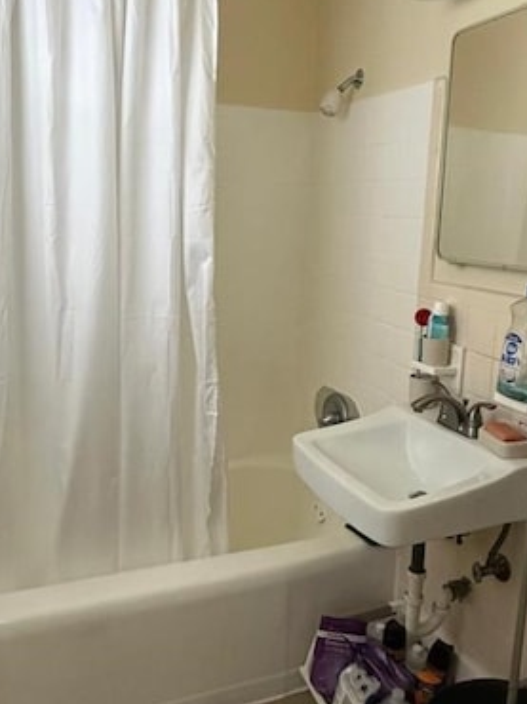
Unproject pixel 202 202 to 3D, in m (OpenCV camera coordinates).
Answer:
(-0.15, -0.38, 1.64)

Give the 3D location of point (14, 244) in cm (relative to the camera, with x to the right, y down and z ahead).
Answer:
(-60, -26, 157)

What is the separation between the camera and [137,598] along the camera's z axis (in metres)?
1.61

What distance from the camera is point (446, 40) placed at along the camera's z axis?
1.71 meters

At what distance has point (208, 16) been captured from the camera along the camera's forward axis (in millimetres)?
1604

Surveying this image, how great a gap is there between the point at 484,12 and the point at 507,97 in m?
0.24

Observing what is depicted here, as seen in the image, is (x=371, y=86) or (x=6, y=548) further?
(x=371, y=86)

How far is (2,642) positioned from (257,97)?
6.12ft

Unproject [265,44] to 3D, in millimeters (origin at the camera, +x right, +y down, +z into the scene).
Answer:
(8, -1111, 2309)

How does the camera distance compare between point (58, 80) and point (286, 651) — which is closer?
point (58, 80)

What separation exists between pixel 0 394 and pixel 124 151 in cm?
66

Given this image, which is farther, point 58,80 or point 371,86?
point 371,86

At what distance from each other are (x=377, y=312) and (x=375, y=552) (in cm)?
73

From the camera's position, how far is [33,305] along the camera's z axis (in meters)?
1.60

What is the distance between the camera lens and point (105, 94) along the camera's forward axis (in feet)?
5.05

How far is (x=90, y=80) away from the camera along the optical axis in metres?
1.53

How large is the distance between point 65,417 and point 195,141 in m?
0.76

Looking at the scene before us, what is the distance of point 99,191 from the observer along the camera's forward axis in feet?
5.15

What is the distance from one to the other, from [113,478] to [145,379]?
28 centimetres

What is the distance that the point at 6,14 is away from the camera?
57.7 inches

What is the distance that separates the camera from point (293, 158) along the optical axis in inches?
95.3
